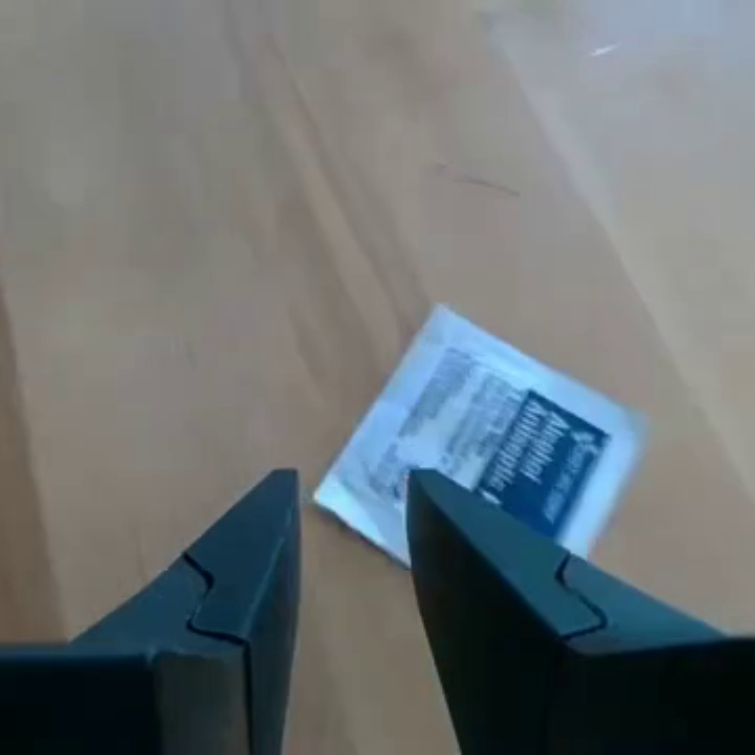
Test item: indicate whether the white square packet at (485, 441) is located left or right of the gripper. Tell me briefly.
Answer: Looks like right.
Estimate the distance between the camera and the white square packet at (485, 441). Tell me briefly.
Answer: Close to 13.8 centimetres.
